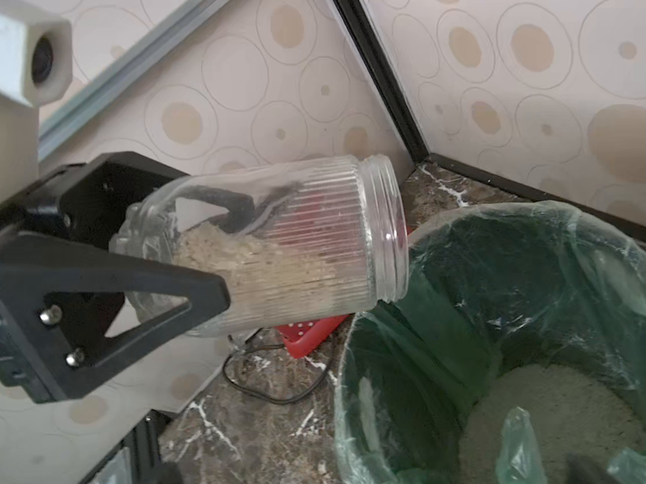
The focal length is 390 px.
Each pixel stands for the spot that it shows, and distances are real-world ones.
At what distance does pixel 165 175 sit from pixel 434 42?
0.495 m

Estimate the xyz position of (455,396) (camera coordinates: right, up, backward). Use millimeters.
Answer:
(133, -144, -366)

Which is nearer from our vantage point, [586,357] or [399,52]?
[586,357]

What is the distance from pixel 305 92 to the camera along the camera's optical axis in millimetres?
707

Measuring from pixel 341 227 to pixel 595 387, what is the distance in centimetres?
33.5

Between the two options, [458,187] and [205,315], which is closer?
[205,315]

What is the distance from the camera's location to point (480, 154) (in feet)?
2.212

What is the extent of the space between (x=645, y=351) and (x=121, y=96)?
667 mm

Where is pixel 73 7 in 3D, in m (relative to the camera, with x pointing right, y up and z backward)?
(-0.308, 0.275, -0.546)

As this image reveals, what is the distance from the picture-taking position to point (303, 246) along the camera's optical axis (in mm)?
184

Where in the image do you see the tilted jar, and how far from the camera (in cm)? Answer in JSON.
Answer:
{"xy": [335, 227], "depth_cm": 18.5}

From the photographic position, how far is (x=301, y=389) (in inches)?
23.88

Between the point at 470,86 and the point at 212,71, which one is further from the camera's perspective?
the point at 212,71

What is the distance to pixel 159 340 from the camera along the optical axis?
0.179 m

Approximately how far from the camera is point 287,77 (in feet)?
2.249

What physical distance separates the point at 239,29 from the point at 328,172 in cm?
52.9

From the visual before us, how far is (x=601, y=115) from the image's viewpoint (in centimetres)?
42.1

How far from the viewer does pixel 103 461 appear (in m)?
0.777
